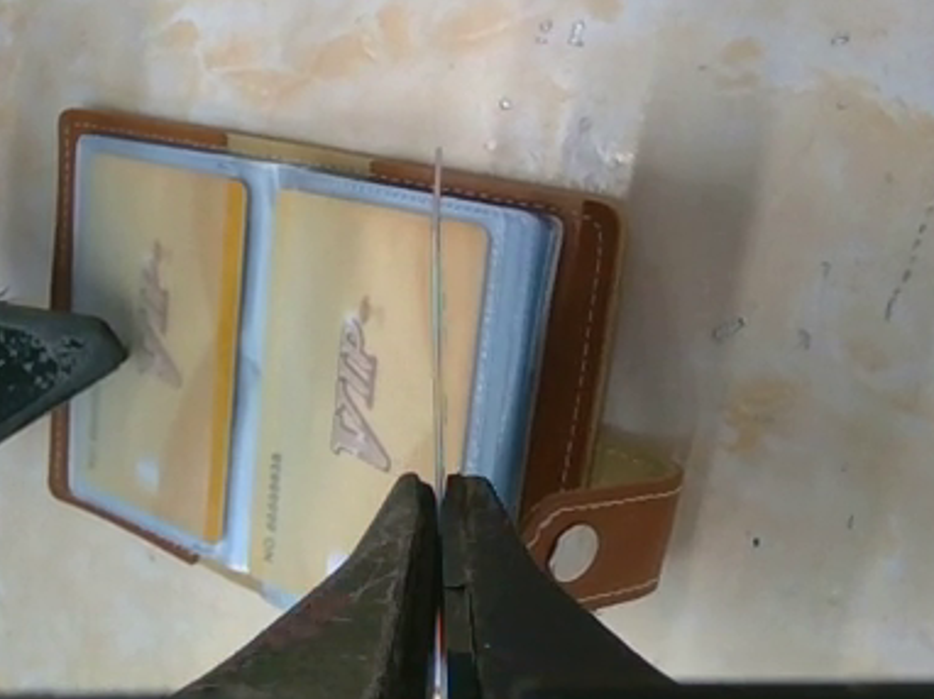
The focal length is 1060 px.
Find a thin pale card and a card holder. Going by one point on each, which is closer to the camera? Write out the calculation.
Thin pale card: at (162, 216), depth ≈ 23.7 cm
Card holder: at (632, 487), depth ≈ 17.6 cm
Comparison: 17.6 < 23.7
Closer: card holder
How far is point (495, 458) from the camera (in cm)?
19.3
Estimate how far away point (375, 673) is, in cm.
7.9
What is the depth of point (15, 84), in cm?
28.4
